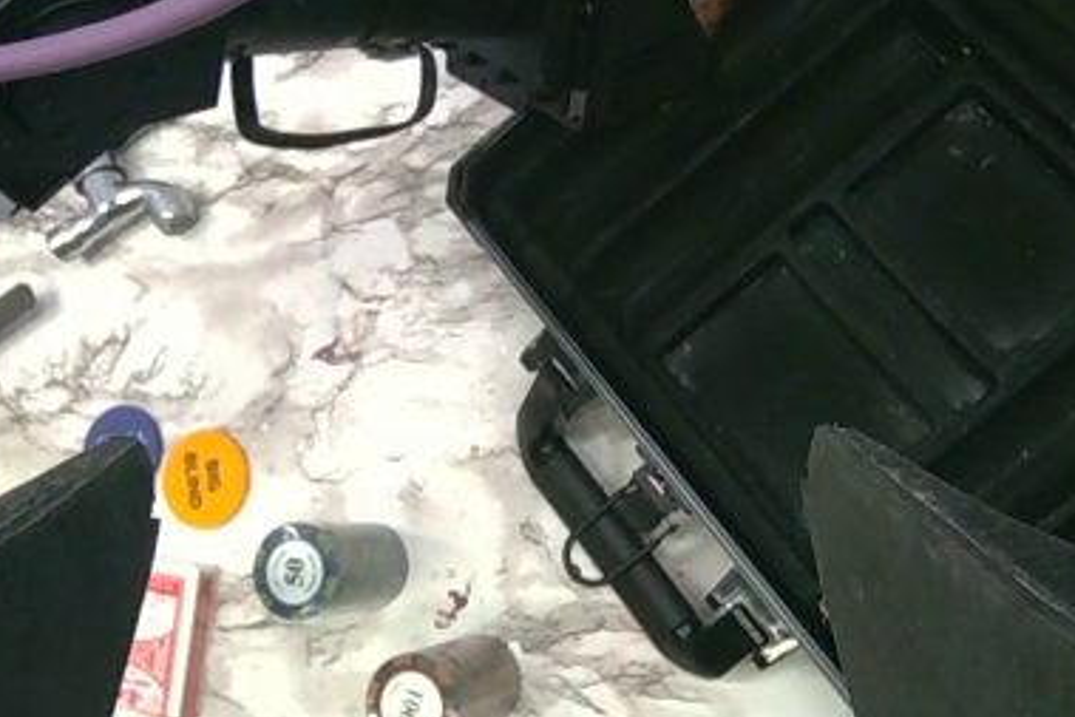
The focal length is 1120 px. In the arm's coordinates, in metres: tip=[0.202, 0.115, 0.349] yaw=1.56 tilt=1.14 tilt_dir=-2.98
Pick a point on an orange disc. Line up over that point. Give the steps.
Orange disc: pixel (208, 466)
Spot straight below the gripper: (805, 539)
Gap right in the image ≈ -0.288 m
Gap up in the image ≈ 0.044 m
Image right, in the arm's axes = (cos(yaw), sin(yaw)) = (cos(1.56), sin(1.56)) = (0.011, 1.000)
Image up, in the arm's axes = (-sin(yaw), cos(yaw)) = (-1.000, 0.011)
Move = gap right × image right + gap up × image up = -0.288 × (0.011, 1.000) + 0.044 × (-1.000, 0.011) = (-0.047, -0.288) m
New position = tip + move = (0.202, 0.115) + (-0.047, -0.288) = (0.155, -0.173) m
Length of the move = √((-0.047)² + (-0.288)²) = 0.292 m
Lined up before moving (within 0.02 m)? 0.292 ≥ 0.02, so no
